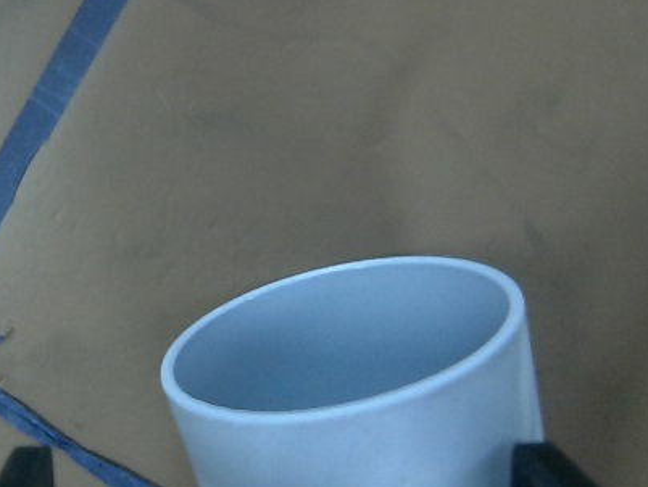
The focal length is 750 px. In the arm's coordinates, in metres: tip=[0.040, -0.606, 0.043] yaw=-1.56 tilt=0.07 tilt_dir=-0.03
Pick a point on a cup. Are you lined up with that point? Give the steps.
Cup: pixel (363, 368)
Going straight down, the gripper lands at: (276, 459)
Error right in the image ≈ 0.026 m
Error up in the image ≈ 0.009 m
Image right, in the arm's axes = (cos(yaw), sin(yaw)) = (cos(-1.56), sin(-1.56)) = (0.011, -1.000)
Image up, in the arm's axes = (-sin(yaw), cos(yaw)) = (1.000, 0.011)
Move = error right × image right + error up × image up = 0.026 × (0.011, -1.000) + 0.009 × (1.000, 0.011) = (0.009, -0.026) m
Goal = tip + move = (0.040, -0.606) + (0.009, -0.026) = (0.049, -0.632) m
Length of the move = √(0.009² + (-0.026)²) = 0.028 m
Lined up (within 0.02 m)? 0.028 ≥ 0.02, so no
